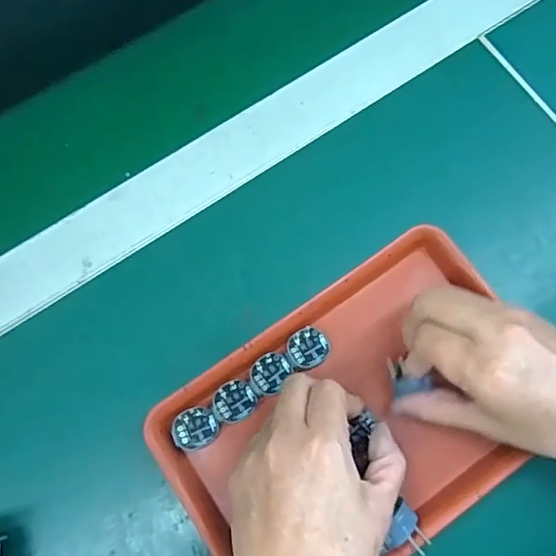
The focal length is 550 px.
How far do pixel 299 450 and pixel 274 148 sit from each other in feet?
0.743

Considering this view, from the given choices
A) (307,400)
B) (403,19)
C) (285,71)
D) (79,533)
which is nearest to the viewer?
(307,400)

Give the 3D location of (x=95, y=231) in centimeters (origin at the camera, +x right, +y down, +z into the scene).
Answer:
(-13.2, -3.4, 39.4)

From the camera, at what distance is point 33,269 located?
15.18 inches

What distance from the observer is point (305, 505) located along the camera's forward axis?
272 millimetres

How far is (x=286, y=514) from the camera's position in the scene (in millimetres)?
276

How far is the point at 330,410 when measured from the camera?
30.2 centimetres

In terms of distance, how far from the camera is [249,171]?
40.7 cm

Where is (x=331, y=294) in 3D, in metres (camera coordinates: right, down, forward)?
(0.036, 0.010, 0.370)

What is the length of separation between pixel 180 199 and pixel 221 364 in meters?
0.126

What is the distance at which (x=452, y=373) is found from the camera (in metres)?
0.296

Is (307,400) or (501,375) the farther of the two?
(307,400)

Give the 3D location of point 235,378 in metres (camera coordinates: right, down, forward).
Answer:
(-0.028, 0.065, 0.361)

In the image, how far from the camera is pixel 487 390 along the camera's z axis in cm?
28.4

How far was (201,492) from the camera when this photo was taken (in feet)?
1.134

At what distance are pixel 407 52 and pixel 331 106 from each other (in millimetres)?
78

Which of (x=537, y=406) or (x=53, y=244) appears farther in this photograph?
(x=53, y=244)

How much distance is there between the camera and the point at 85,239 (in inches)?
15.45

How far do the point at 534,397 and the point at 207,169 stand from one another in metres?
0.260

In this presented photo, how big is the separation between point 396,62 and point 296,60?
0.382ft

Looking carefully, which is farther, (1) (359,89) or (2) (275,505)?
(1) (359,89)

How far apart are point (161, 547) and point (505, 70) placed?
424mm

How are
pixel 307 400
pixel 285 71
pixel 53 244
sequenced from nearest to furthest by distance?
pixel 307 400 < pixel 53 244 < pixel 285 71
